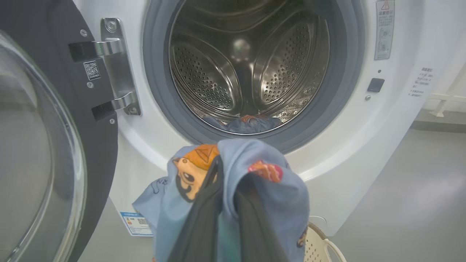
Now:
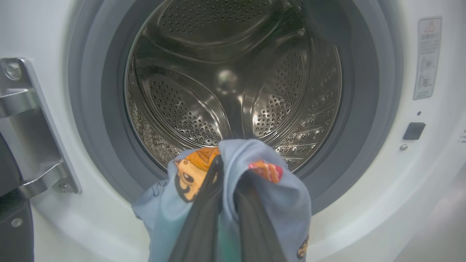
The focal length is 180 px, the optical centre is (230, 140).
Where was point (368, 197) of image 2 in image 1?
[341, 137]
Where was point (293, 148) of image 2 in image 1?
[294, 112]
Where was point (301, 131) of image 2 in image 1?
[303, 98]
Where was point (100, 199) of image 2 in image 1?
[153, 121]
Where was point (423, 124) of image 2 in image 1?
[383, 80]
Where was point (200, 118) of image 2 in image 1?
[216, 82]
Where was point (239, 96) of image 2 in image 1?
[251, 63]
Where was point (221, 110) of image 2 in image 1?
[234, 76]
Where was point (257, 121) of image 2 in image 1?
[265, 88]
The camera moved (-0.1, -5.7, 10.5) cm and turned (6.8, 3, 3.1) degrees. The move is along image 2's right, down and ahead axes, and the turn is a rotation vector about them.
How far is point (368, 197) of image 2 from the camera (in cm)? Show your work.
In image 1: (341, 137)
Lens distortion: too large to triangulate
Estimated depth ≈ 25.4 cm
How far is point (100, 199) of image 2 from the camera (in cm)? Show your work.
In image 1: (153, 121)
Lens distortion: small
Corrected for the turn = (153, 121) rotated by (-6.8, -3, -3.1) degrees = (142, 147)
Disparity in y = 147 − 199 = -52 px
Pixels from centre = 147 − 140 = 7 px
Depth = (focal length × move down − pixels from centre × move ahead) ÷ disparity = (180 × (-5.7) − 7 × 10.5) ÷ (-52) = (-1026 − 73.5) ÷ (-52) = -1099.5 ÷ (-52) = 21.1 cm
